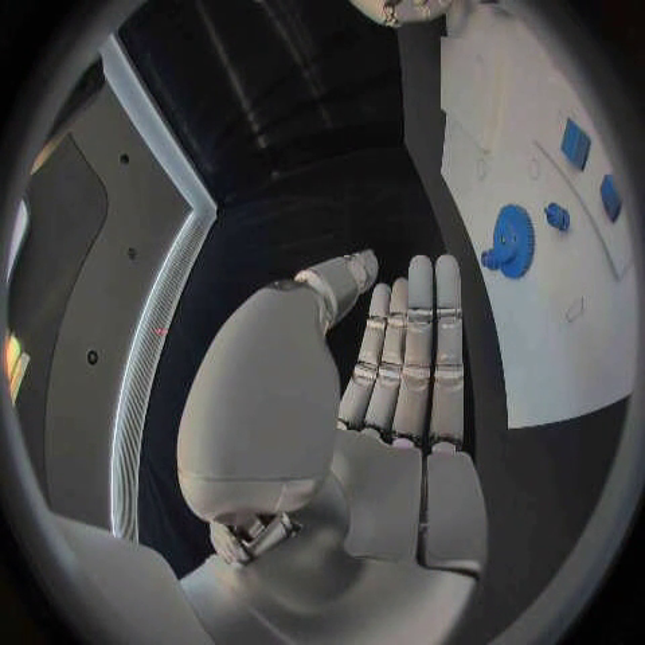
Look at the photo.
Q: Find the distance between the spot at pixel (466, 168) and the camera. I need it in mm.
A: ~188 millimeters
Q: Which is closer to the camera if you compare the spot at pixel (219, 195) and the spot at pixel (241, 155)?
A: the spot at pixel (241, 155)
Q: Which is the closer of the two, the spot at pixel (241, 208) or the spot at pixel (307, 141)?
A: the spot at pixel (307, 141)
